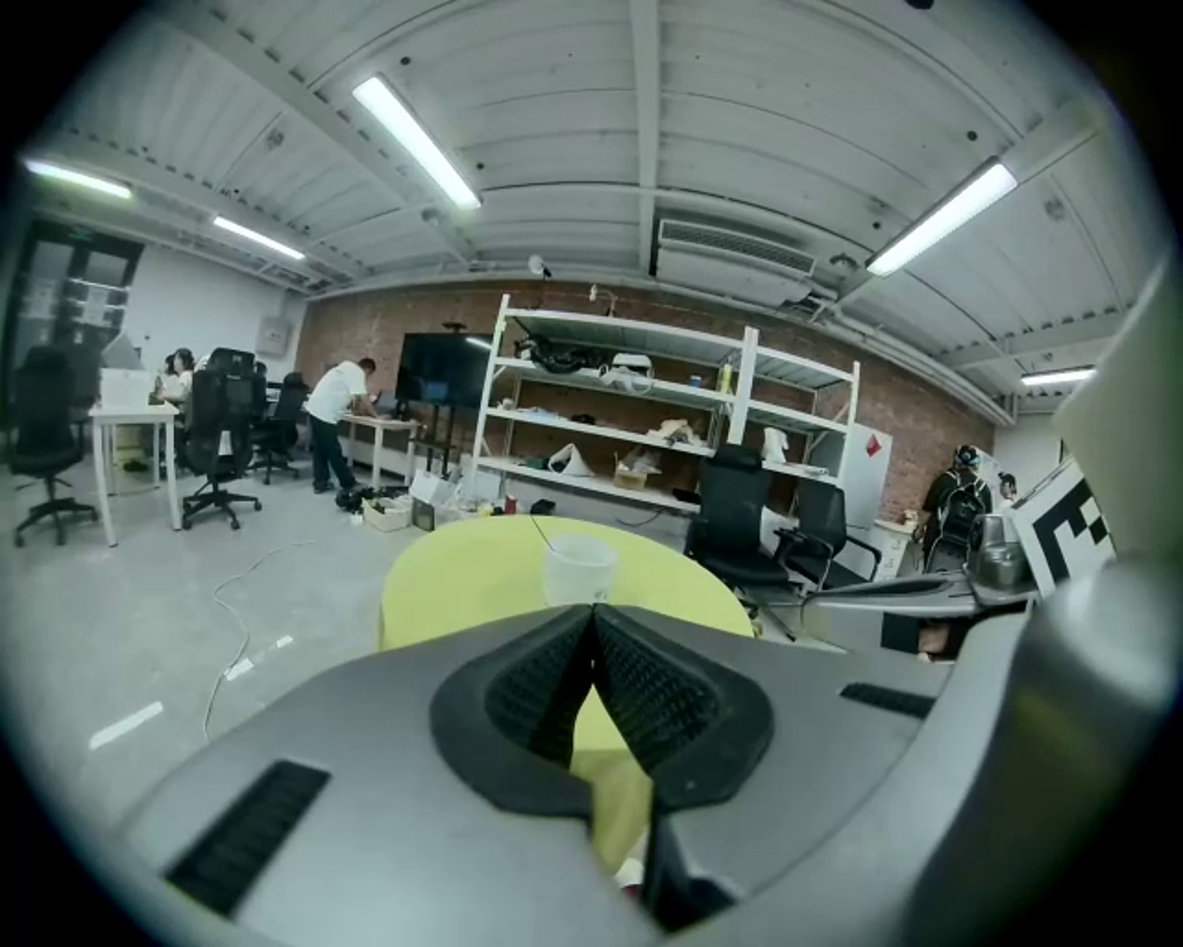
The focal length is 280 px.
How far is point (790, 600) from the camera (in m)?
2.130
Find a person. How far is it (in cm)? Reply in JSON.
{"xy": [331, 418], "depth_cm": 230.7}
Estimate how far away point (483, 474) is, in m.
3.079
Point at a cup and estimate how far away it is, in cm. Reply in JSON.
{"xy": [577, 566], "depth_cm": 37.8}
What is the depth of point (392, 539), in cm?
201.8
